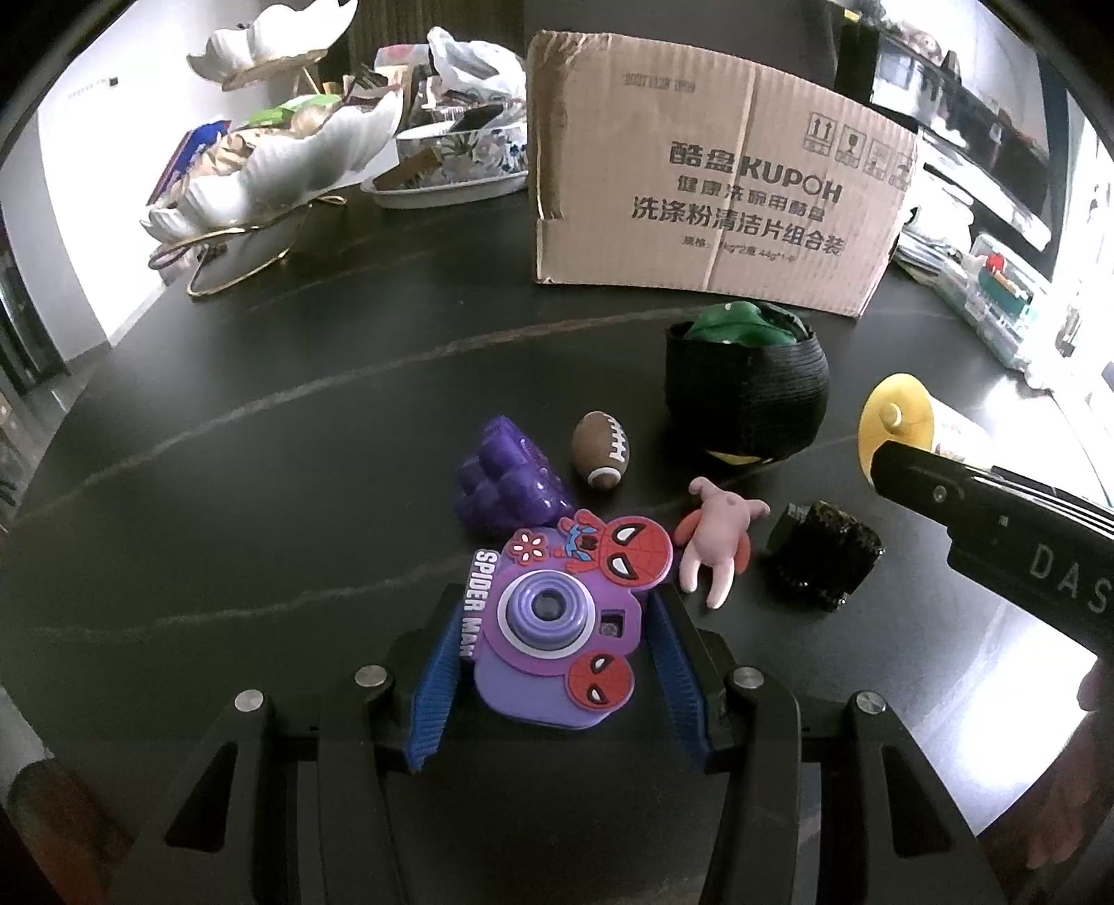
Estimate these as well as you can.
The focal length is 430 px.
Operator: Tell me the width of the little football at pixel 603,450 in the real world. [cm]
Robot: 1.9 centimetres.
